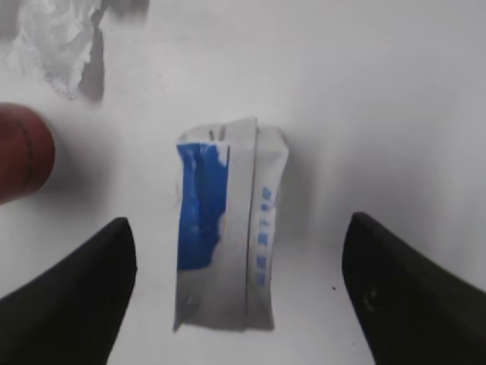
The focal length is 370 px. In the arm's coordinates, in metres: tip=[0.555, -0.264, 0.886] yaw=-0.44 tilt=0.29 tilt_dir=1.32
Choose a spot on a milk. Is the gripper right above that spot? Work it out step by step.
Milk: pixel (227, 229)
Going straight down, the gripper lands at: (241, 243)
Offset right in the image ≈ -0.005 m
Offset up in the image ≈ 0.005 m
Image right, in the arm's axes = (cos(yaw), sin(yaw)) = (cos(-0.44), sin(-0.44)) = (0.905, -0.426)
Image up, in the arm's axes = (-sin(yaw), cos(yaw)) = (0.426, 0.905)
Move = offset right × image right + offset up × image up = -0.005 × (0.905, -0.426) + 0.005 × (0.426, 0.905) = (-0.002, 0.007) m
New position = tip + move = (0.555, -0.264) + (-0.002, 0.007) = (0.553, -0.257) m
Length of the move = √((-0.002)² + 0.007²) = 0.007 m
Lined up (within 0.02 m)? 0.007 < 0.02, so yes
